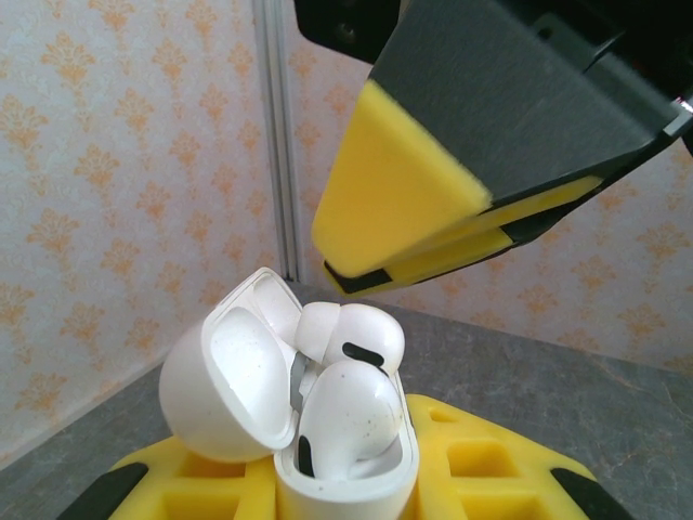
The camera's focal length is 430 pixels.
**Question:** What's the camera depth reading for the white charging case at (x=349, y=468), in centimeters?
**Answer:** 6.6

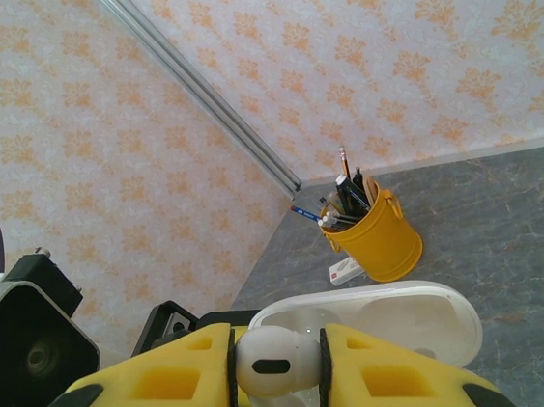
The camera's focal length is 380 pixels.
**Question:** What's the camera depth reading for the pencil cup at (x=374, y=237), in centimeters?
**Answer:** 47.2

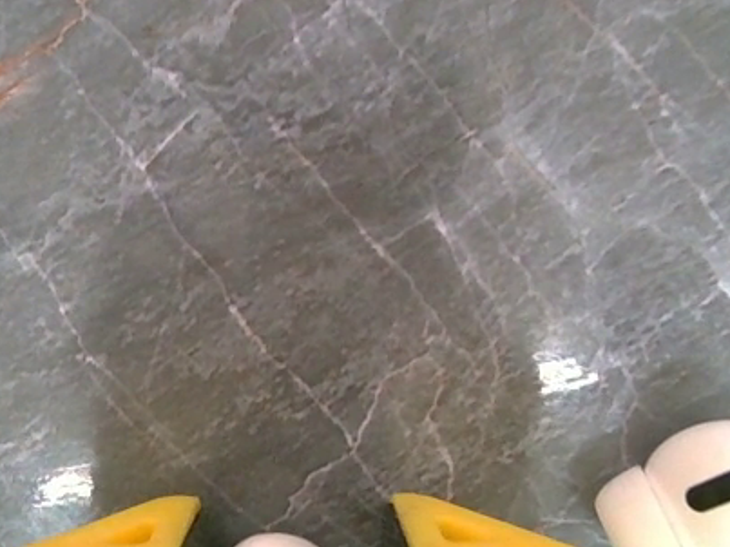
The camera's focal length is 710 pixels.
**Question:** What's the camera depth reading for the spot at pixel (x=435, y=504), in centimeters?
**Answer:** 8.7

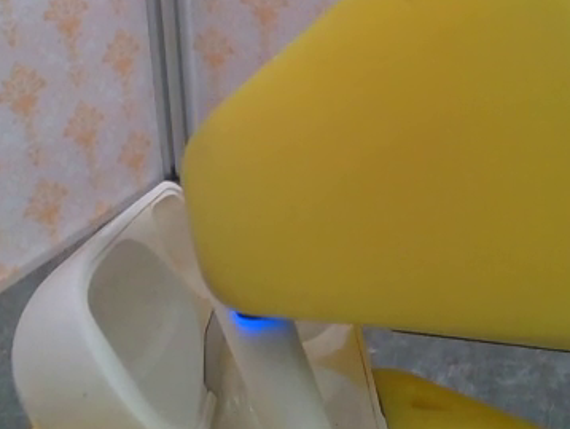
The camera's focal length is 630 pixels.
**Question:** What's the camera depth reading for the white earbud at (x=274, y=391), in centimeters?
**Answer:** 6.4

